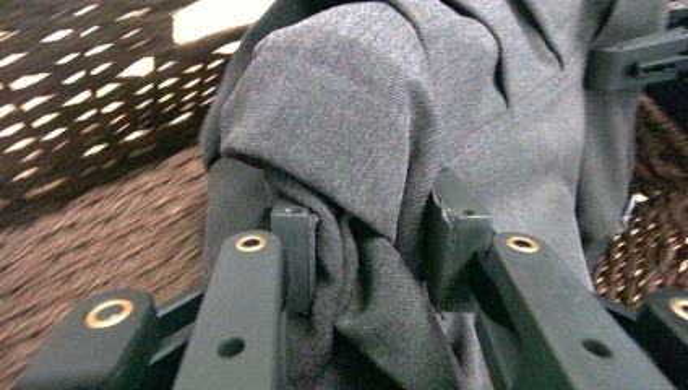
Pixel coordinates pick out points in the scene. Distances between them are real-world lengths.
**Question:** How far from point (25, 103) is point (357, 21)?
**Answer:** 13.9 centimetres.

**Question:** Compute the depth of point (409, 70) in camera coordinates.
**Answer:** 9.2 centimetres.

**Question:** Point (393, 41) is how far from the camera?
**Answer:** 9.4 centimetres.

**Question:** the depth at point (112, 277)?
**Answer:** 18.5 centimetres.

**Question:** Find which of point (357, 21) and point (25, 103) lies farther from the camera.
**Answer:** Point (25, 103).

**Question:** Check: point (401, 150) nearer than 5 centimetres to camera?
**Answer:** No.

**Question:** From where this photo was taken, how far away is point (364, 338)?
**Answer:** 8.6 centimetres.

